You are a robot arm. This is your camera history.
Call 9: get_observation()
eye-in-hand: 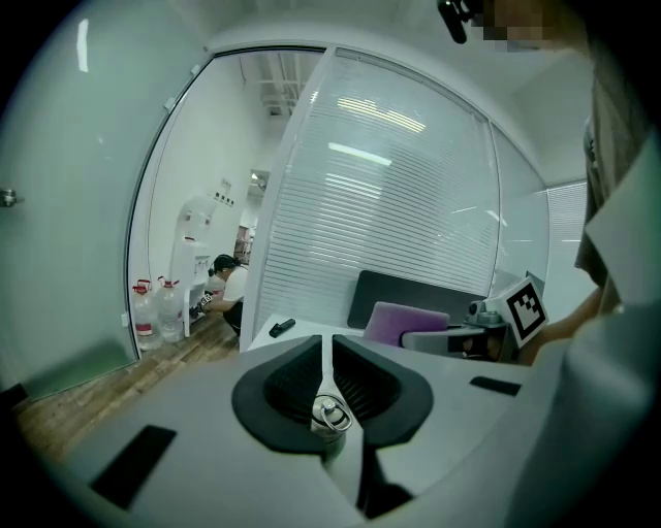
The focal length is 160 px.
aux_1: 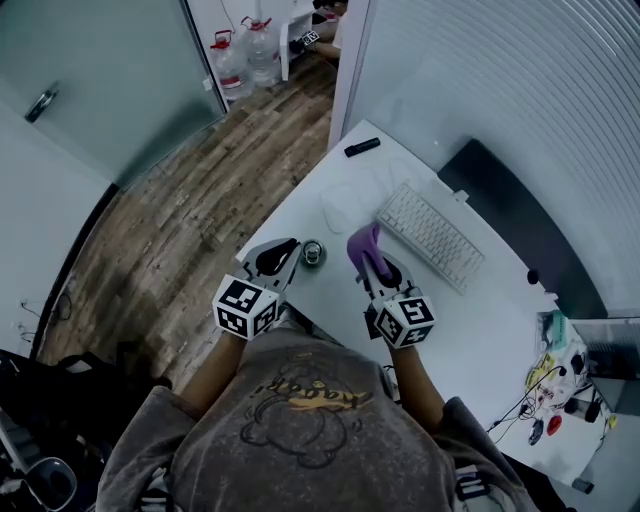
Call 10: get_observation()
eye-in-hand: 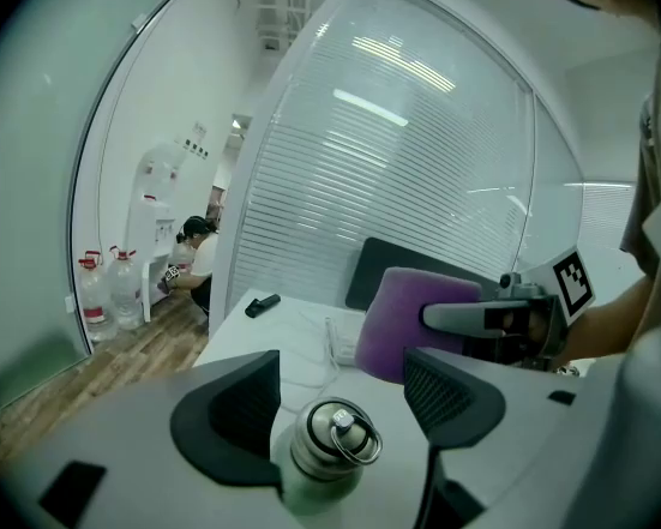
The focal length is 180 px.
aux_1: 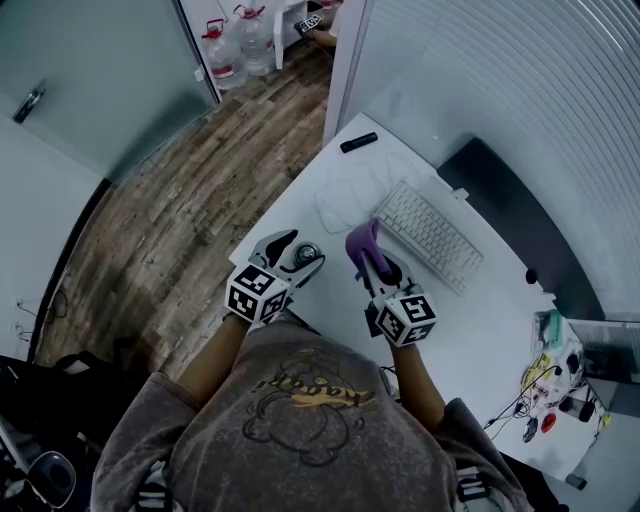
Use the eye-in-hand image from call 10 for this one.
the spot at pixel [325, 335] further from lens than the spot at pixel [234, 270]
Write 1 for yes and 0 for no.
0

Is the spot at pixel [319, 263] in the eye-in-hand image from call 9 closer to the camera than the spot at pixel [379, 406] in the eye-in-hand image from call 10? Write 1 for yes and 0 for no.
0

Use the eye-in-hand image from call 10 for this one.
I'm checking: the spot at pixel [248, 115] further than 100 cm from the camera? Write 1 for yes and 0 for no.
1

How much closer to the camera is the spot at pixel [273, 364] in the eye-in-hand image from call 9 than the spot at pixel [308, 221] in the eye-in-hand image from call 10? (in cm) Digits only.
48.7

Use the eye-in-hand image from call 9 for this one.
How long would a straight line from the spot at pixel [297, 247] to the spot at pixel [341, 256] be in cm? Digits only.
17.9

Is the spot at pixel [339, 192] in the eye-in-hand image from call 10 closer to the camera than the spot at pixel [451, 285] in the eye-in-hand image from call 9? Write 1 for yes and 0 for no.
1

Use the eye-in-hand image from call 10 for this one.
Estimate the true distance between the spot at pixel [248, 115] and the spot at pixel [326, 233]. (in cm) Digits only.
272.6

